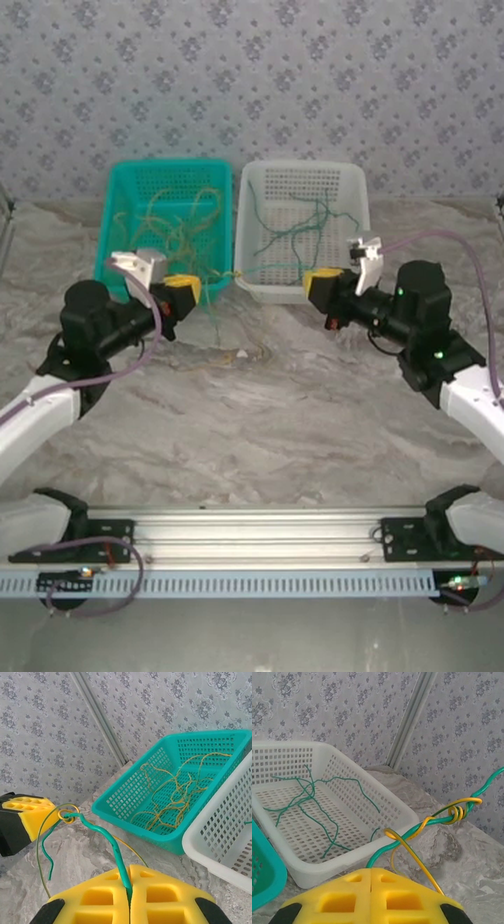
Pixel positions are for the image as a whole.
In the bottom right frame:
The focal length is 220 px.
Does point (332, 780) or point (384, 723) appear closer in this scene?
point (332, 780)

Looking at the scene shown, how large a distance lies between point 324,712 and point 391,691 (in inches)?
10.06

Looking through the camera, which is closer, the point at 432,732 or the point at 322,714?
the point at 322,714

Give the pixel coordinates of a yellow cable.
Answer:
[457,812]

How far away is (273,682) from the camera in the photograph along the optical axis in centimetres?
43.1

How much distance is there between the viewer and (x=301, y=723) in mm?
528

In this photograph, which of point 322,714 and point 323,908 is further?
point 322,714

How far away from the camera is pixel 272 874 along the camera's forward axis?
23.9 cm

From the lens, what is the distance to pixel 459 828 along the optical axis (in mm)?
660

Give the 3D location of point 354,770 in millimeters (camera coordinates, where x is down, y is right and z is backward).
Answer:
(-65, -57, -522)

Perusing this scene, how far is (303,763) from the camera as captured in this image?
0.554 m

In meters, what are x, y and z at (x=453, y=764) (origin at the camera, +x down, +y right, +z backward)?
(-0.116, 0.262, -0.779)

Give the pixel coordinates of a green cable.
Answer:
(410, 832)

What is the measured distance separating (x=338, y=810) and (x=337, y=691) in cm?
30.0

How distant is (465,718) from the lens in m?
0.723

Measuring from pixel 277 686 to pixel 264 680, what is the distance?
0.028 m

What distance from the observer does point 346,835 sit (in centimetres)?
46.6

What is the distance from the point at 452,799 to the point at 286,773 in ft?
1.858

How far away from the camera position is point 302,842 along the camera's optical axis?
0.411 metres
